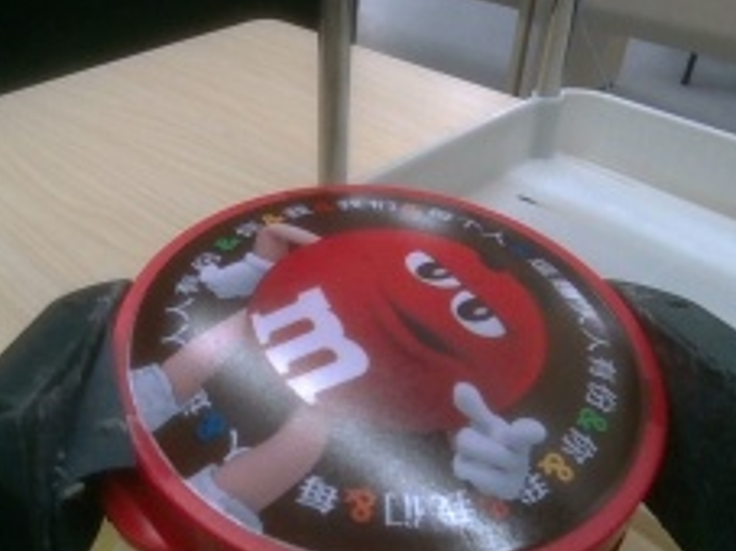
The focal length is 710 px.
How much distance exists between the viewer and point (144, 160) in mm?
466

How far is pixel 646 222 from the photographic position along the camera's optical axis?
0.369m

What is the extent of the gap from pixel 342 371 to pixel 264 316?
0.48 inches

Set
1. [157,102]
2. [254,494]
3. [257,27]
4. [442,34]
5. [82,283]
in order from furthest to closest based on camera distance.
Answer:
[442,34] > [257,27] > [157,102] > [82,283] > [254,494]

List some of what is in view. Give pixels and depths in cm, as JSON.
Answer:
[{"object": "lid", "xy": [384, 390], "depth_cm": 7.7}]

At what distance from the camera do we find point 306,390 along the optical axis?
0.076 metres

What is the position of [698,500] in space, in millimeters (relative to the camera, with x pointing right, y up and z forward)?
(37, -25, 82)

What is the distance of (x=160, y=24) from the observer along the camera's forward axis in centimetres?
88.9

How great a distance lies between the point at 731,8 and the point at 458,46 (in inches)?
37.60

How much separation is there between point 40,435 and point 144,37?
0.905m

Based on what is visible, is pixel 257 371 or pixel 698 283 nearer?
pixel 257 371

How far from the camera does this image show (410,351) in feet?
0.269

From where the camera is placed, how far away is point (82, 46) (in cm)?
81.0

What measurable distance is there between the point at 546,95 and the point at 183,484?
36.7 centimetres

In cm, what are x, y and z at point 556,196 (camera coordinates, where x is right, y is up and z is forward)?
(9.8, 4.2, 38.5)

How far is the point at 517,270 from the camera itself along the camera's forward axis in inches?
3.74

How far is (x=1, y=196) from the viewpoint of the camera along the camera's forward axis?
1.391 feet

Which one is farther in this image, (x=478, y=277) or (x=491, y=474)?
(x=478, y=277)
